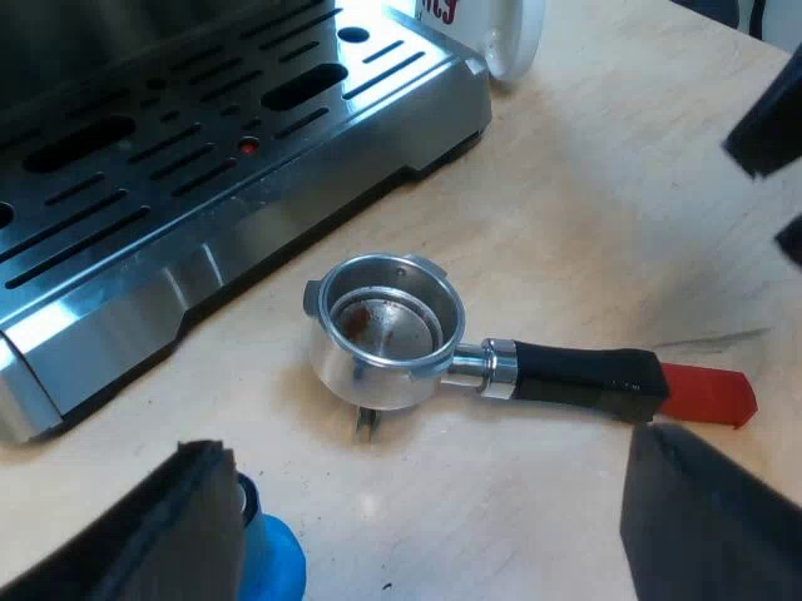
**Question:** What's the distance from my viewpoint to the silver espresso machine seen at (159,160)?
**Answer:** 0.35 m or so.

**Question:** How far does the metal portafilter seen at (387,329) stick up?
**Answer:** It's 0.07 m tall.

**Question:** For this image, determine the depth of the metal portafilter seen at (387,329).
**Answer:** Depth: 0.32 m.

